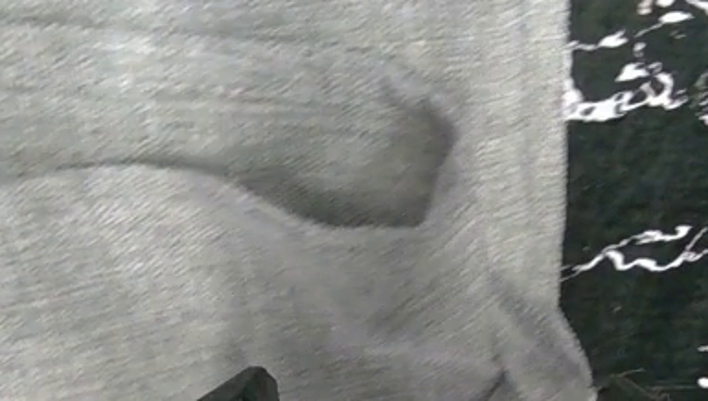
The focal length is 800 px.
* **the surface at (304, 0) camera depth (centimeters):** 14
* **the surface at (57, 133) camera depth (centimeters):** 15
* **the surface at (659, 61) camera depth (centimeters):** 17
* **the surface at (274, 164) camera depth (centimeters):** 15
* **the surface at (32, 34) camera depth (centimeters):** 14
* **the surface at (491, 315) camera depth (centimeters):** 17
